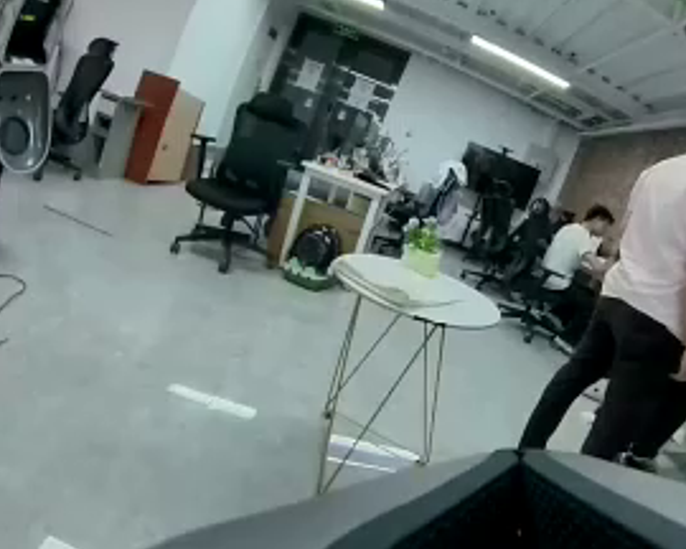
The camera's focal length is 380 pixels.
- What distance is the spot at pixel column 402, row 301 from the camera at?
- 92 centimeters
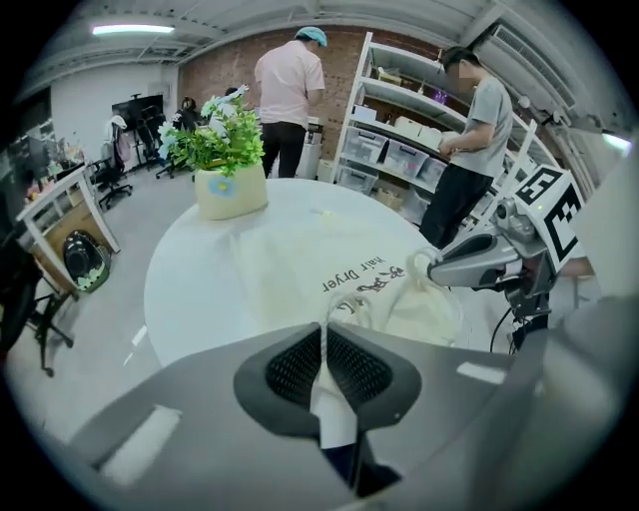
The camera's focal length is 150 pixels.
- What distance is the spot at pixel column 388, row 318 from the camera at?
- 14 centimeters
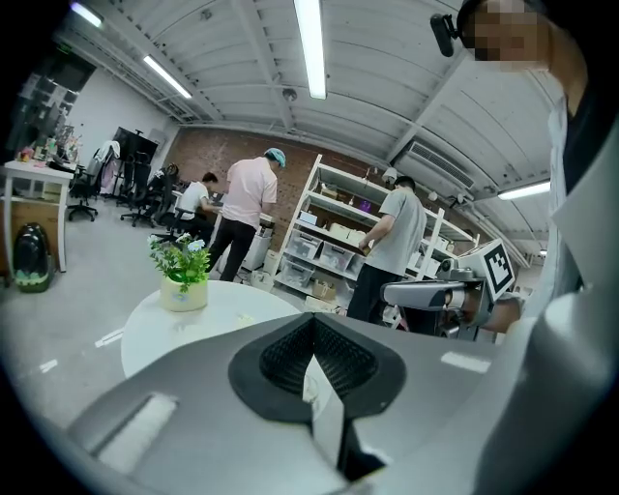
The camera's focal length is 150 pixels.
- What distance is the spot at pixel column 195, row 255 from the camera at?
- 27 centimeters
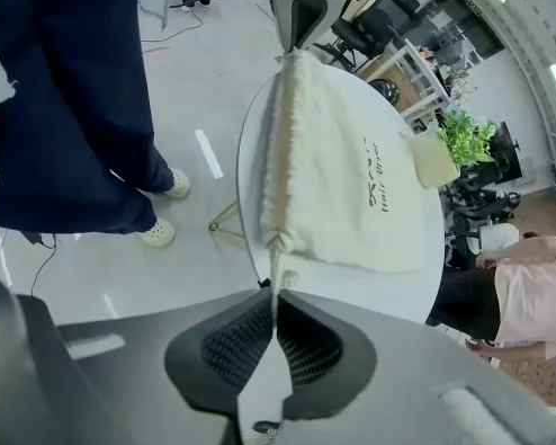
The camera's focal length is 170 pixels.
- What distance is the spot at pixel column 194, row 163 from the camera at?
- 75 centimeters
